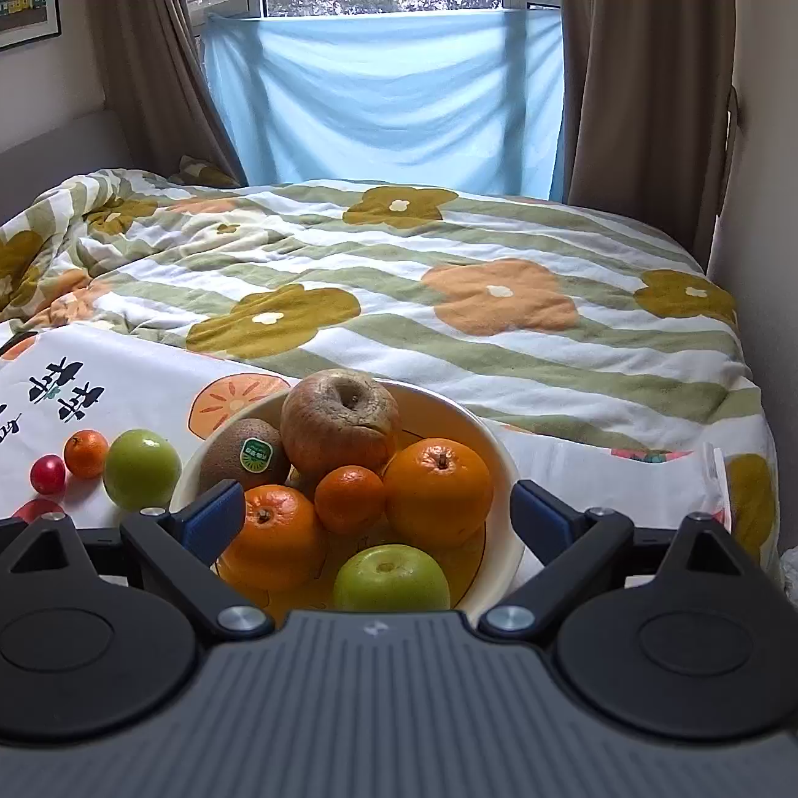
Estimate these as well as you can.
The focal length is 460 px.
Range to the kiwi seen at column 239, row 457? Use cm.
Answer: 25 centimetres
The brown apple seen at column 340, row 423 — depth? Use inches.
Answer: 10 inches
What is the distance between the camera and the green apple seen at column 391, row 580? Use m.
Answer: 0.18 metres
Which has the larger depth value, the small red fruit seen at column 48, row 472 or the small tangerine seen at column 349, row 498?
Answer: the small red fruit
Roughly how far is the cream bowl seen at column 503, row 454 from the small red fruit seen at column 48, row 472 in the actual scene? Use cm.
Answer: 32 centimetres
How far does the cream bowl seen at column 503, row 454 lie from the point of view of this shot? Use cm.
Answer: 25 centimetres
